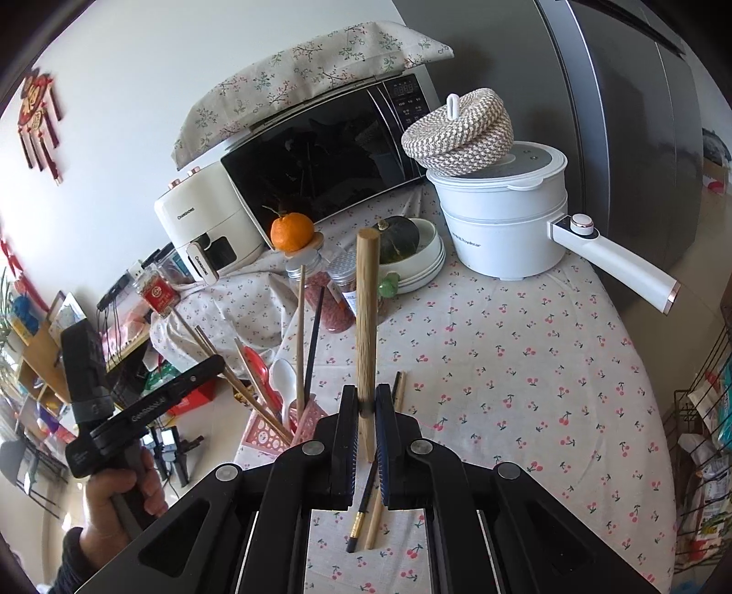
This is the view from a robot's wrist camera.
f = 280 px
The estimated depth of the white electric pot at column 503, row 220 from the camera is 13.3 in.
The holder at column 283, row 431 lies at roughly 11.8 in from the camera.
In camera coordinates, the black chopstick at column 361, row 512 has a depth of 10.3 in.
The camera's distance to the squash at column 402, row 242 is greater than its distance to the spot at pixel column 374, row 522 by 8.3 in.
The range from the camera to the spot at pixel column 184, row 311 is 26.5 in.
In camera coordinates, the spot at pixel column 223, row 361 has a depth of 9.5 in.
The photo places the spot at pixel column 169, row 471 at a depth of 31.1 in.
Comparing the spot at pixel column 455, row 223 with the spot at pixel column 507, row 197, the object at greater depth is the spot at pixel column 455, row 223.
